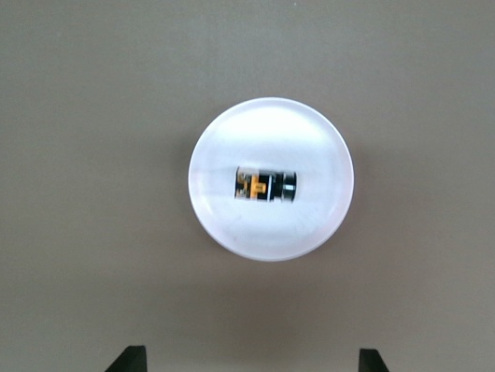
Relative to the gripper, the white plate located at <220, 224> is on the left.
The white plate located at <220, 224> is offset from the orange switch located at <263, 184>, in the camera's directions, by 0.05 metres to the left, 0.04 metres down and 0.05 metres forward.
